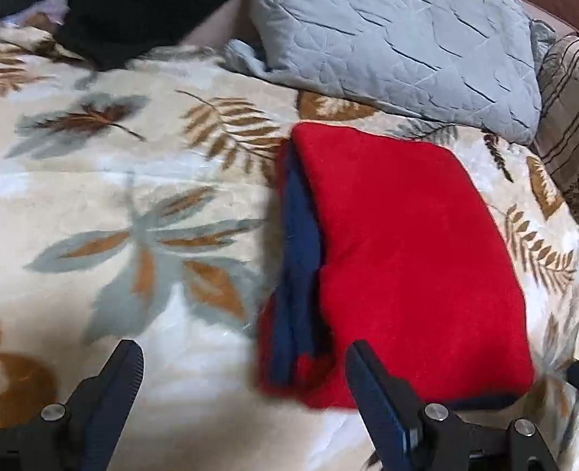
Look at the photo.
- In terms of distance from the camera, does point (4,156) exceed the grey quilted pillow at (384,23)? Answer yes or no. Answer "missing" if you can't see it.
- no
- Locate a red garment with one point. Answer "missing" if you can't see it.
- (413,257)
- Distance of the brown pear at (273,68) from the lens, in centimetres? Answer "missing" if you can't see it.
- missing
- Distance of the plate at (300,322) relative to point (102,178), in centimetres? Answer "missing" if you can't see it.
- missing
